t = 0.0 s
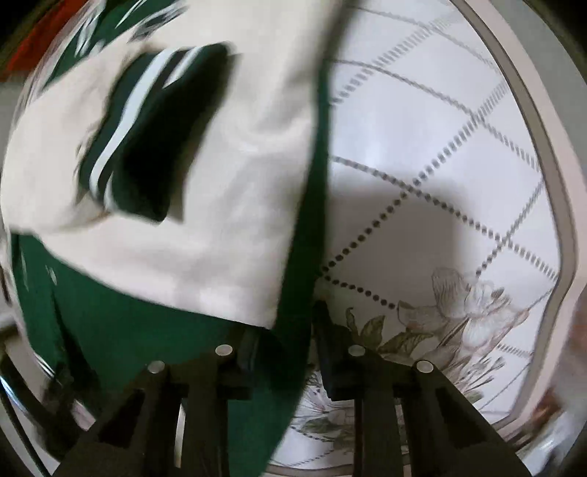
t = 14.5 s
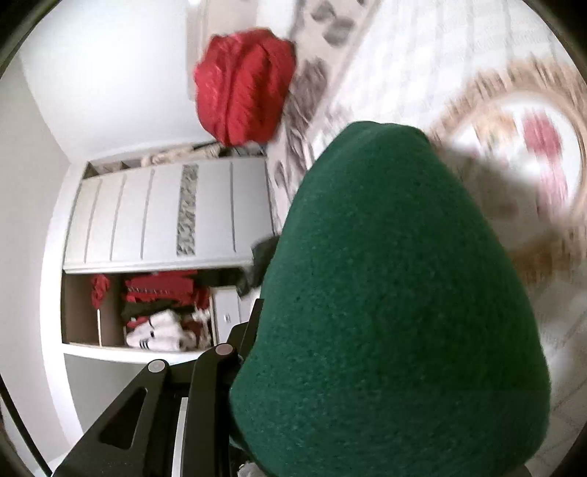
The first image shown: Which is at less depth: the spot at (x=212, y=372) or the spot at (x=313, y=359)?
the spot at (x=212, y=372)
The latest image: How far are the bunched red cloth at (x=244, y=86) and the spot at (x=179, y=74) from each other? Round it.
93 cm
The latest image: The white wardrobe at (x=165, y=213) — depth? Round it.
156 cm
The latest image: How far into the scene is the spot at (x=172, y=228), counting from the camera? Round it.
154 cm
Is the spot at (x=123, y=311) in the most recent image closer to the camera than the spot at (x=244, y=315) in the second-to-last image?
no
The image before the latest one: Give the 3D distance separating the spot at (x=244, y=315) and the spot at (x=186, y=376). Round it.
4 cm
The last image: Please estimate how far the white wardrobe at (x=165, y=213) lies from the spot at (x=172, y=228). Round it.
15 cm
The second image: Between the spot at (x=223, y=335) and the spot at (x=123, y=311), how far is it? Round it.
96 cm
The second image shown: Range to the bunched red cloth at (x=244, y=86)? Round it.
71 cm
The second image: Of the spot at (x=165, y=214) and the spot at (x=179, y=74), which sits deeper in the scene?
the spot at (x=165, y=214)
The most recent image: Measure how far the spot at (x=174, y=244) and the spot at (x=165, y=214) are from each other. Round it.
26 cm
